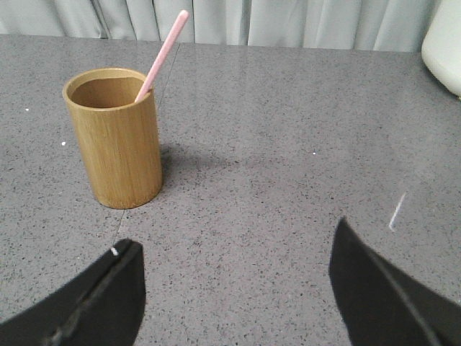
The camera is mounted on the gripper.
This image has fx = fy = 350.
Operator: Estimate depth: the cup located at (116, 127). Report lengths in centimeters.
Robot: The cup located at (116, 127) sits about 32.5 cm away.
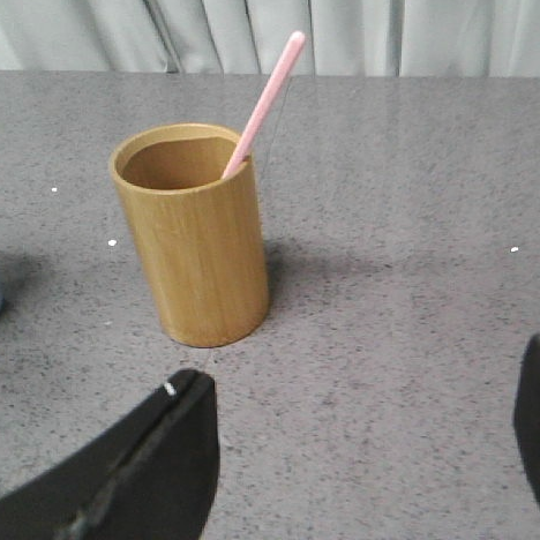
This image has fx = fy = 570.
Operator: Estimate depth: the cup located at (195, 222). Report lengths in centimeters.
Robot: The cup located at (195, 222) sits about 32.5 cm away.
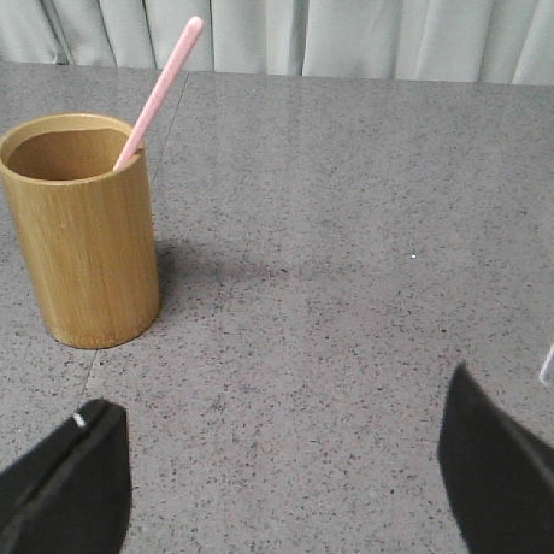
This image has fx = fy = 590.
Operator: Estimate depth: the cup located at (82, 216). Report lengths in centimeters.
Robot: The cup located at (82, 216) sits about 32.6 cm away.
